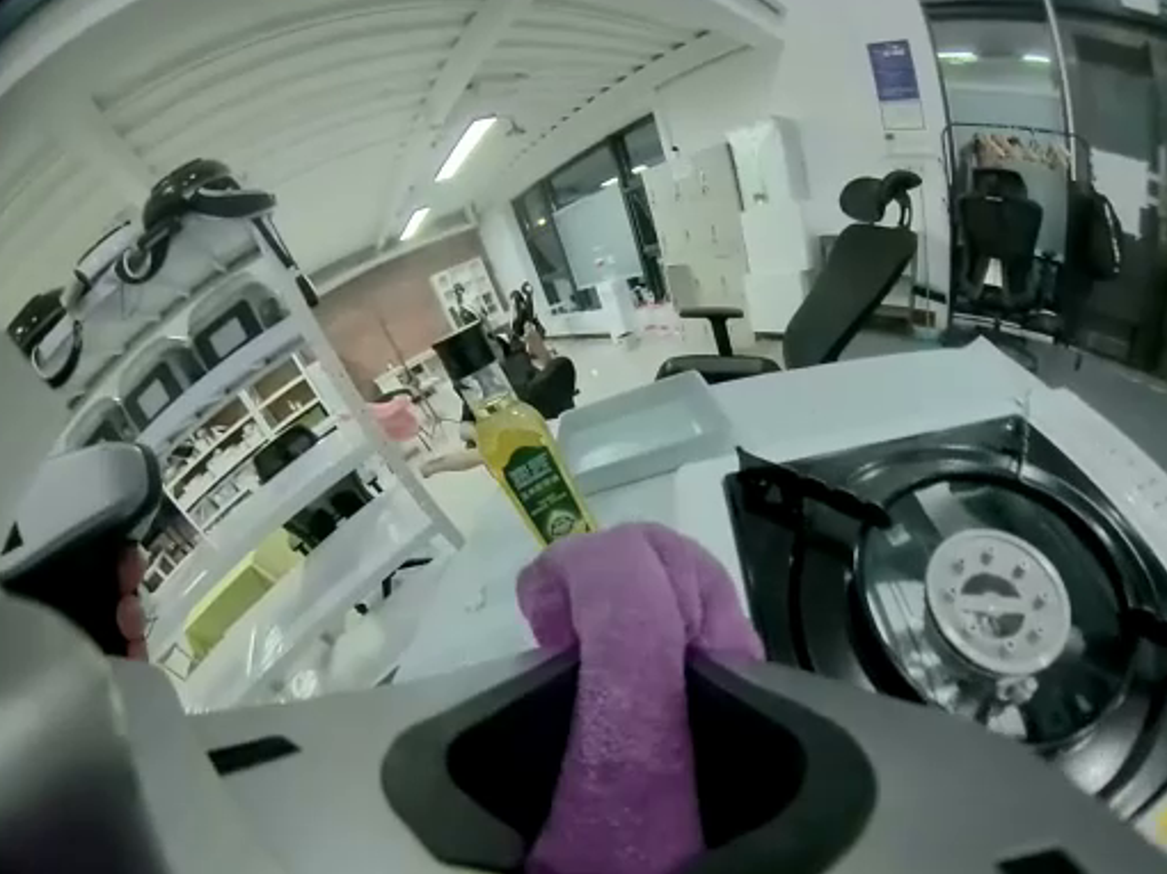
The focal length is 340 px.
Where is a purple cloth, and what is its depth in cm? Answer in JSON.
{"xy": [637, 593], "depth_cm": 9.4}
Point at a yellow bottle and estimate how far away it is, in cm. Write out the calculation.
Pixel: (520, 451)
Opposite edges: (482, 452), (543, 421)
Apparent size = √((543 - 482)² + (452 - 421)²) = 68 px
Real size ≈ 4.5 cm
Distance = focal length · real size / apparent size = 340 · 4.5 / 68 = 22.5 cm
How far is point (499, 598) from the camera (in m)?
0.288
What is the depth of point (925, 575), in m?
0.118
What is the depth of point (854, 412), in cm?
33.8
